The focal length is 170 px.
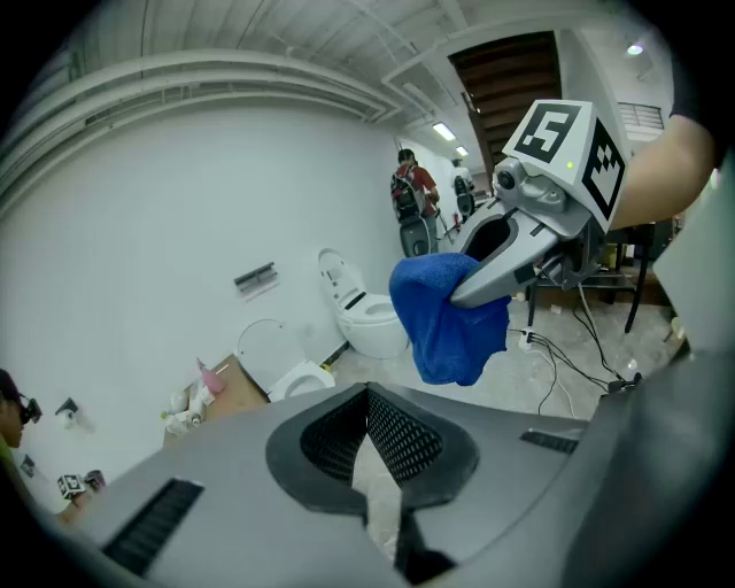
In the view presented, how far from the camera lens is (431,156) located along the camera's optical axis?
10.527 ft

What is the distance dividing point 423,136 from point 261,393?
16.677 ft

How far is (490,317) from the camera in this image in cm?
14.0

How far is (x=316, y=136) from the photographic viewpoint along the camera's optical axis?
4.601 feet

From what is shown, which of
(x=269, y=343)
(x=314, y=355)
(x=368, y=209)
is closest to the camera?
(x=269, y=343)

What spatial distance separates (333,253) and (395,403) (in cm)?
160.2

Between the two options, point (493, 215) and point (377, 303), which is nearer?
point (493, 215)

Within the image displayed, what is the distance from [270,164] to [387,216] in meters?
1.534

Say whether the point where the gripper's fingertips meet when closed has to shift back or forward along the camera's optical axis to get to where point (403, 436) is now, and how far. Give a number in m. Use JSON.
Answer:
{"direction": "back", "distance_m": 0.040}

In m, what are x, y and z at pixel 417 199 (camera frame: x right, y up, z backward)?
(0.546, 1.013, -1.677)

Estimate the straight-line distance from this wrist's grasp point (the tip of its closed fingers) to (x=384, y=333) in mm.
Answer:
1308

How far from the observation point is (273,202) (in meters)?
1.213

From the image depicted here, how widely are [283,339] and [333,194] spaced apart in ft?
4.720

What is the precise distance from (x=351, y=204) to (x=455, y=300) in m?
1.928

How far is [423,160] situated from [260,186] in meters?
3.294

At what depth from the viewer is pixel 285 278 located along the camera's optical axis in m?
1.331

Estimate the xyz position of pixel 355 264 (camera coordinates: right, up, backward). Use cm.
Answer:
(-11.6, 31.9, -185.7)

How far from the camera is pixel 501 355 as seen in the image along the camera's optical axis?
1134 millimetres

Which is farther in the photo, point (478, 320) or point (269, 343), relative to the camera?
point (269, 343)

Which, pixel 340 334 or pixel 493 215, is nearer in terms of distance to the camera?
pixel 493 215

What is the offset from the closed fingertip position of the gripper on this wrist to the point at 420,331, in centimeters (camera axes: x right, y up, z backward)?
(4.9, 1.5, -6.4)

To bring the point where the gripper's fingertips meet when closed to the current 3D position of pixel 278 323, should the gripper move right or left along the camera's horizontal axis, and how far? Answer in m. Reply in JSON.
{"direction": "left", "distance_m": 0.577}

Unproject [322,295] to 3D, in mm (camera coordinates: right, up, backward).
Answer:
(-408, -15, -1582)

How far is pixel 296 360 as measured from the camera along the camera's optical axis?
43.81 inches

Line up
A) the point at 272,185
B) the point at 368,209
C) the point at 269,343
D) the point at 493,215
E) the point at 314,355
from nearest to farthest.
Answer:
the point at 493,215, the point at 269,343, the point at 272,185, the point at 314,355, the point at 368,209

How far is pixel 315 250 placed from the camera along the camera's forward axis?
59.50 inches

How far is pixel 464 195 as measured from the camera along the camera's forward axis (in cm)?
253.2
